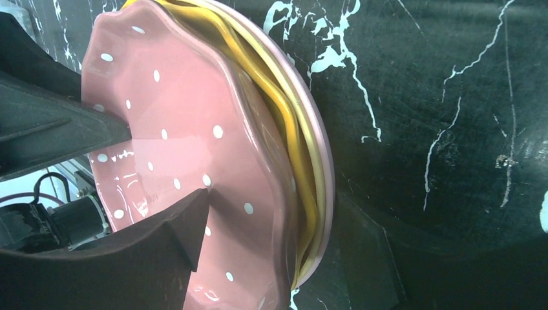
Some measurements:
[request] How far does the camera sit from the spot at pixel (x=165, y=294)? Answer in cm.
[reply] 8.8 centimetres.
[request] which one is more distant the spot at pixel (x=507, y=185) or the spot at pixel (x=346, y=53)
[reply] The spot at pixel (x=346, y=53).
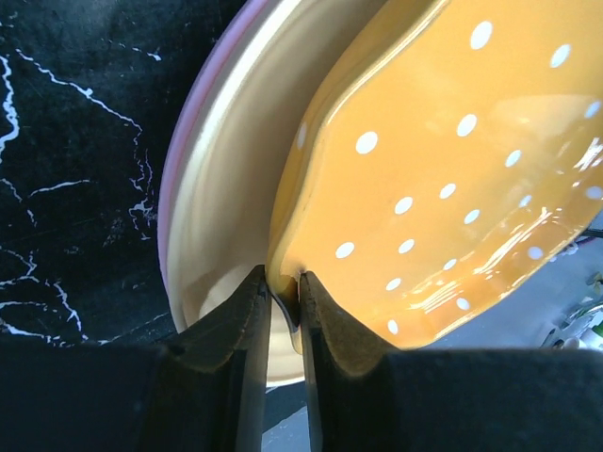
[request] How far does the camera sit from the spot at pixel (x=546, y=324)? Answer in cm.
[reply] 59.9 centimetres.
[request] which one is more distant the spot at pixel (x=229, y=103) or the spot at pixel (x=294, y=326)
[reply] The spot at pixel (x=294, y=326).
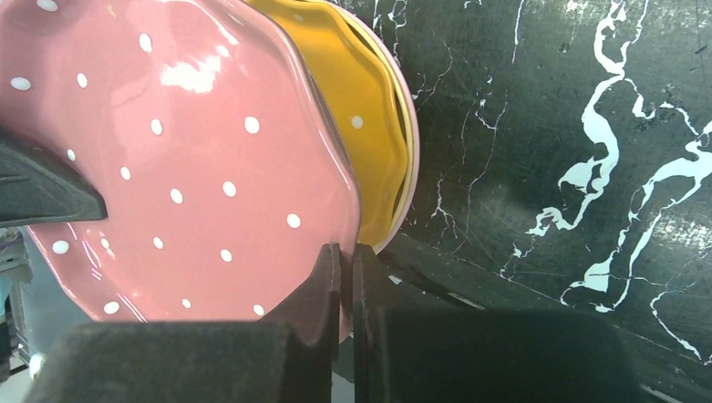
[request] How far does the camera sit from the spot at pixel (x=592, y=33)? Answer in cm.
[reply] 20.5 centimetres.
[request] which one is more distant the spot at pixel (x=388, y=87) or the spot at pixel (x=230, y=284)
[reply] The spot at pixel (x=388, y=87).
